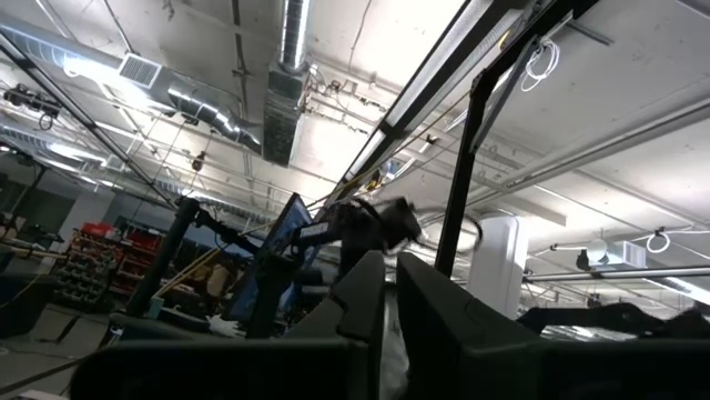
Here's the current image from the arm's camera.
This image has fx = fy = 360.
| the spot at pixel x=31, y=356 range from camera | 3.12 metres |
| the spot at pixel x=336, y=65 z-depth | 2.86 metres |
| the spot at pixel x=255, y=249 depth | 1.34 metres |
